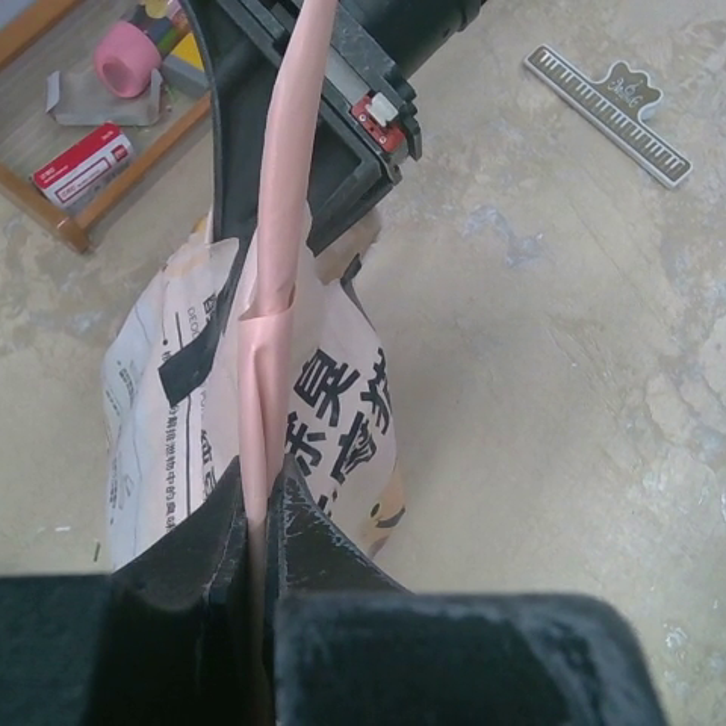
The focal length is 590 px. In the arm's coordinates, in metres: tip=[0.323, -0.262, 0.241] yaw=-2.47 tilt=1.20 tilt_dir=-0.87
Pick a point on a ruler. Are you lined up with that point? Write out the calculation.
Ruler: at (617, 102)
Where the gripper would land, going straight down: (265, 467)
Gap right in the picture ≈ 0.232 m
Gap up in the picture ≈ 0.306 m
Picture right, in the arm's axes = (cos(yaw), sin(yaw)) = (cos(-2.47), sin(-2.47)) = (-0.783, -0.622)
Picture up, in the arm's axes = (-sin(yaw), cos(yaw)) = (0.622, -0.783)
Move = gap right × picture right + gap up × picture up = 0.232 × (-0.783, -0.622) + 0.306 × (0.622, -0.783) = (0.009, -0.384) m
New position = tip + move = (0.323, -0.262) + (0.009, -0.384) = (0.332, -0.646) m
Length of the move = √(0.009² + (-0.384)²) = 0.384 m
Lined up (within 0.02 m)? 0.384 ≥ 0.02, so no
